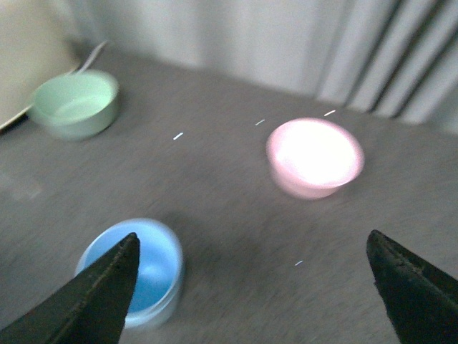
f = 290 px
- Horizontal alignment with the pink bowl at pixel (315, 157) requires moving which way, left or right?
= right
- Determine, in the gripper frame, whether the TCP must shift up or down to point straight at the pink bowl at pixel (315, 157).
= down
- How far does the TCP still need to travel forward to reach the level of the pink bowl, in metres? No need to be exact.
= 0.31
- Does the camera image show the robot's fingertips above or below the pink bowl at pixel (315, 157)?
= below
